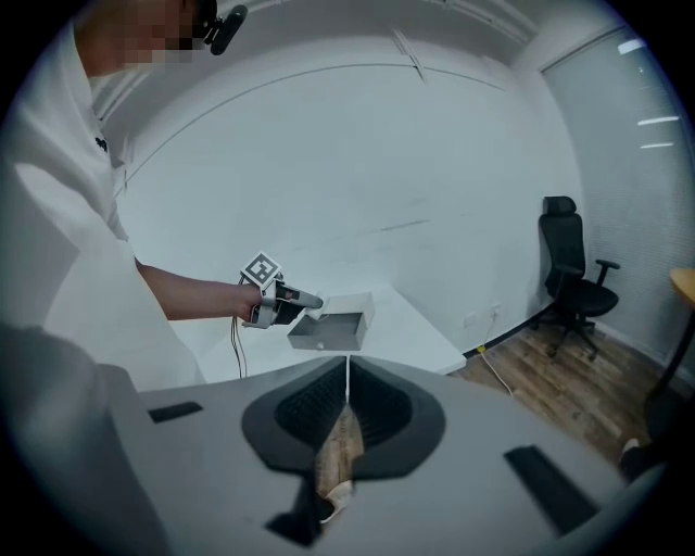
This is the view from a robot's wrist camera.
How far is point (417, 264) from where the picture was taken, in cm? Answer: The camera is 83.2cm from point (417, 264).
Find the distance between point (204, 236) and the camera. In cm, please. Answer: Estimated at 74.5cm.
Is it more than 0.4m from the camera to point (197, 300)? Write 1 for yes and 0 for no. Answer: 0
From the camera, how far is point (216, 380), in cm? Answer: Around 38.1cm.
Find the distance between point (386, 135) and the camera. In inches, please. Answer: It's 26.8in away.
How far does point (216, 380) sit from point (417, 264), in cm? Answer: The distance is about 98.2cm.
